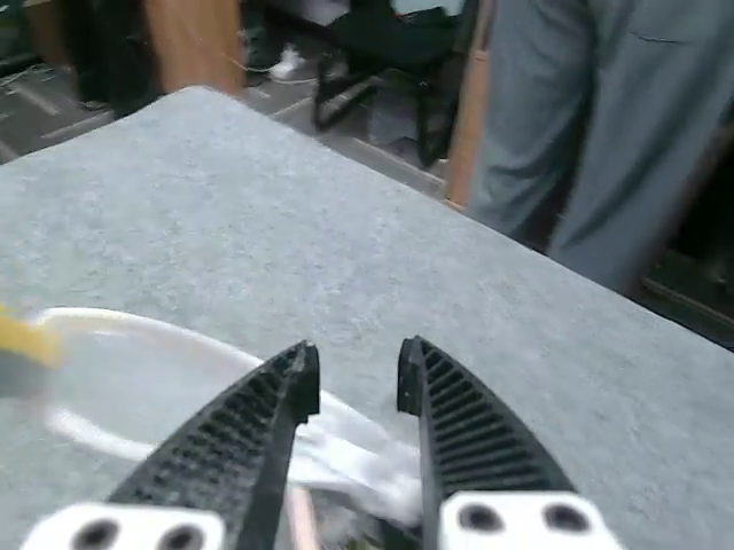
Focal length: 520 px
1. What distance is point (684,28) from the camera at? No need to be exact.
59 cm
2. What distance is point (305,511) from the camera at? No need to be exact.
32 cm
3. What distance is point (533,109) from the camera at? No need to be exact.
78 cm
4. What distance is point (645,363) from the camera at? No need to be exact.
41 cm
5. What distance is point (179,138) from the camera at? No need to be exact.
58 cm
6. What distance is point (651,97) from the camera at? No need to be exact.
65 cm
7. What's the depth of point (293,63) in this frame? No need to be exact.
228 cm
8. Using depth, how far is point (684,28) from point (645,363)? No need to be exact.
42 cm
